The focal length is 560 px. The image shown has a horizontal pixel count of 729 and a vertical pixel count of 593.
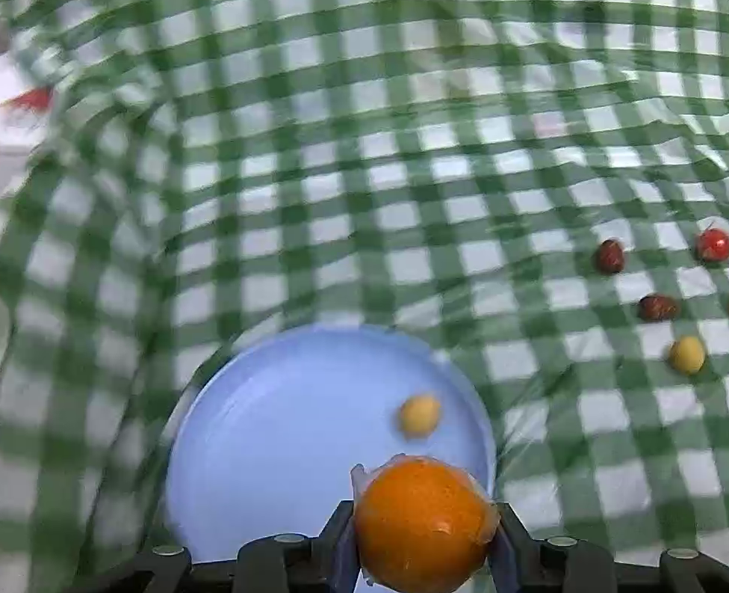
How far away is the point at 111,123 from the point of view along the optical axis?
0.449 metres

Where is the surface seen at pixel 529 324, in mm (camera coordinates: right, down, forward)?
(125, 19, 408)

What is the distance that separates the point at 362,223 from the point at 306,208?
2.29 inches

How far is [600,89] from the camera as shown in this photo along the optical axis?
557 mm

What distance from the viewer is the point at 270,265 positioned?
0.467m

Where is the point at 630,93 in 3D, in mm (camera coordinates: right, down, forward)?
(291, -242, 551)

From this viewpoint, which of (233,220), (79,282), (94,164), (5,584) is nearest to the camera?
(5,584)

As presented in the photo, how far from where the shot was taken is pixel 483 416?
33.3cm

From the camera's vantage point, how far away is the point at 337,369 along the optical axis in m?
0.382

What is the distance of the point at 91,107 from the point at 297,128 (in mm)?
228

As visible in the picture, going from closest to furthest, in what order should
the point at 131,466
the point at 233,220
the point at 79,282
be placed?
the point at 131,466, the point at 79,282, the point at 233,220

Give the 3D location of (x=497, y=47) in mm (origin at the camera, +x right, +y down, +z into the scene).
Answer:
(135, -274, 548)

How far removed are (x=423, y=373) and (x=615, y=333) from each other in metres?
0.156

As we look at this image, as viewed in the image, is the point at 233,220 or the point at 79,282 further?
the point at 233,220

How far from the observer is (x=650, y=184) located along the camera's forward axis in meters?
0.499

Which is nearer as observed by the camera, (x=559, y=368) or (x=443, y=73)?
(x=559, y=368)

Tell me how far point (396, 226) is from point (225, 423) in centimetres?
22.7

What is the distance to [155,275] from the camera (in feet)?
1.467

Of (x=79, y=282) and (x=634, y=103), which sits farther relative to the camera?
(x=634, y=103)

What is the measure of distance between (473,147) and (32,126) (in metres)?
0.423

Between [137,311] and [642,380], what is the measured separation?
38.5 centimetres

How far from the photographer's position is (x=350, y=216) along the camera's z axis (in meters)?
0.499

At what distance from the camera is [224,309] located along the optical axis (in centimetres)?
43.6
